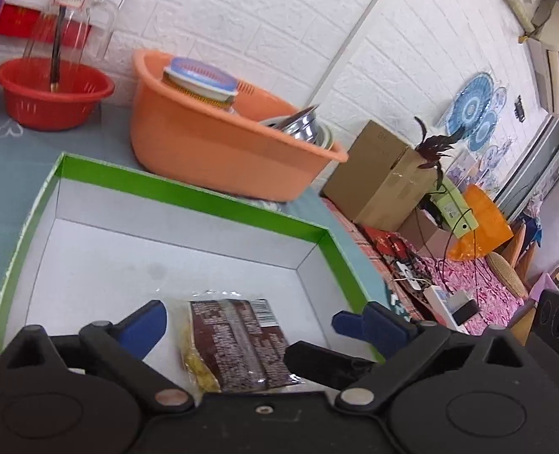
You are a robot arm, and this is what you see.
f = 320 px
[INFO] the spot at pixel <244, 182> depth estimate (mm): 395
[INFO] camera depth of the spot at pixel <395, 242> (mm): 850
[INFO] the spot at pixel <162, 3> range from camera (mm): 375
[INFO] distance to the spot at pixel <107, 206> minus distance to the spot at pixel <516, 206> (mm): -1933
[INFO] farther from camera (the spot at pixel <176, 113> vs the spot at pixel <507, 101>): spot at pixel <507, 101>
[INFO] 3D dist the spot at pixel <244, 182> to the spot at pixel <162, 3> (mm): 325
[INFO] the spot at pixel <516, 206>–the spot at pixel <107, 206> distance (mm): 2948
